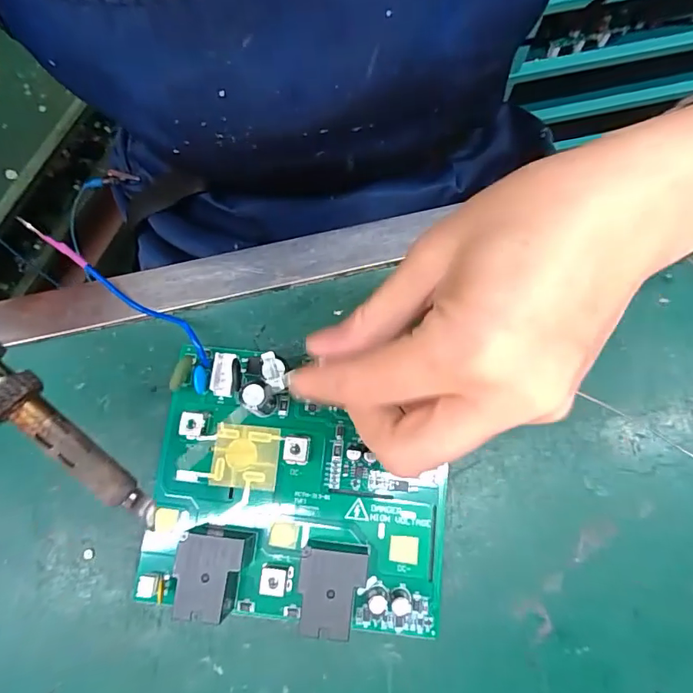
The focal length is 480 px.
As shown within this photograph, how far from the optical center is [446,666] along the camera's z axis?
0.198 m

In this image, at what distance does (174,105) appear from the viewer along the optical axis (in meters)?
0.183

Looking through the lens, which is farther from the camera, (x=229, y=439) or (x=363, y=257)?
(x=363, y=257)

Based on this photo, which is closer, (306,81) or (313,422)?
(306,81)

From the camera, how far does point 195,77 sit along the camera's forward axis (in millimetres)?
167

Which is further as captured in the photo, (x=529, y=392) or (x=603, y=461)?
(x=603, y=461)

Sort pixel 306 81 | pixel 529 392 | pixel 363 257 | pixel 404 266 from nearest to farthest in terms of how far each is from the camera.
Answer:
1. pixel 529 392
2. pixel 404 266
3. pixel 306 81
4. pixel 363 257

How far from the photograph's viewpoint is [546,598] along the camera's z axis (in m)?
0.204

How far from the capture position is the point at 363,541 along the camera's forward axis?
20.7cm

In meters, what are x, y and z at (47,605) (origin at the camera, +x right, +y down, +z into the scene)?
(-0.129, 0.112, 0.206)

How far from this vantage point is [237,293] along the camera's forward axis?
0.773ft

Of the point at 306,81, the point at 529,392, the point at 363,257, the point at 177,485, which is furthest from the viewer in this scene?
the point at 363,257

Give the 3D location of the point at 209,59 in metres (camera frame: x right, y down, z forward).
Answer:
(-0.046, -0.096, 0.159)

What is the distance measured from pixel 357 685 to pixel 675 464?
17.0cm

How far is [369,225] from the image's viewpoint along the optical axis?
9.72 inches

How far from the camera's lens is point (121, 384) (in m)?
0.231

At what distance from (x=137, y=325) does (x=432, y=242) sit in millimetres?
156

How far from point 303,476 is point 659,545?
0.521 ft

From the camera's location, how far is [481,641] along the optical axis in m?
0.200

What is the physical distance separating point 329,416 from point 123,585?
0.115 m

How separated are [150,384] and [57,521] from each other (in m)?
0.072

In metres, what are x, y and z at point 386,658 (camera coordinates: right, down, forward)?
(0.016, 0.130, 0.198)

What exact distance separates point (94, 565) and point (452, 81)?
0.908ft
